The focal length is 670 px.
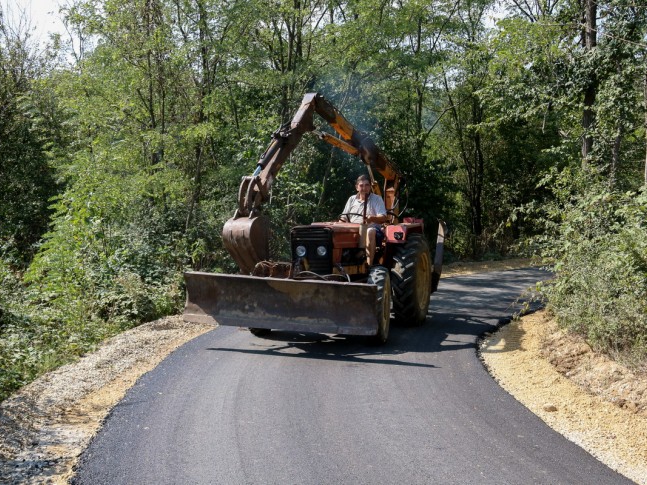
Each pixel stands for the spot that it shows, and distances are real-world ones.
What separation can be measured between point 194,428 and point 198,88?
39.4ft

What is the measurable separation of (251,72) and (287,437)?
39.5 feet

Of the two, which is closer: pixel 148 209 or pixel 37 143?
pixel 148 209

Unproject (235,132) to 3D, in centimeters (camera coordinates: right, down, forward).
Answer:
(-208, -260, 1586)

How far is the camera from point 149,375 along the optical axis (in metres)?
7.50

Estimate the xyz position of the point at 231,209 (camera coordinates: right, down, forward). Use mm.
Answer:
(-2152, -771, 15673)

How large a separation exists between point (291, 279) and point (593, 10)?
32.8ft

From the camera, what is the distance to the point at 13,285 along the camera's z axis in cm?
1262

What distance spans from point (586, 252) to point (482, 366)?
2.66 meters

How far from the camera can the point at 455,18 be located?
87.4ft

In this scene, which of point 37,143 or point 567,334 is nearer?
point 567,334

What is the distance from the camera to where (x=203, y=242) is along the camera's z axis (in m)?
14.1

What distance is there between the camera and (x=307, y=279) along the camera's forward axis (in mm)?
8974

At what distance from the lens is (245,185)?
9204mm

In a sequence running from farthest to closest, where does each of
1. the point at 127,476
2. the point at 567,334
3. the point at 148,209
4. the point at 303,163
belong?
1. the point at 303,163
2. the point at 148,209
3. the point at 567,334
4. the point at 127,476

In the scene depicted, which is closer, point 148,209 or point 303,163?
point 148,209

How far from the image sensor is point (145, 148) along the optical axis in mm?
16248

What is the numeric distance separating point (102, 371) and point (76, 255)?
16.7ft

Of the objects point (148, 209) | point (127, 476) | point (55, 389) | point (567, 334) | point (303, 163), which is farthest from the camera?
point (303, 163)

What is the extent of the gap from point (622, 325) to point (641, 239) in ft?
3.30

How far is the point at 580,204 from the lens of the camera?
10.0 metres

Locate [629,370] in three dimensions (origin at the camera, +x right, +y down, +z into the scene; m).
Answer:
(3.20, 1.34, 7.11)

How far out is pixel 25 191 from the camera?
19.2 metres
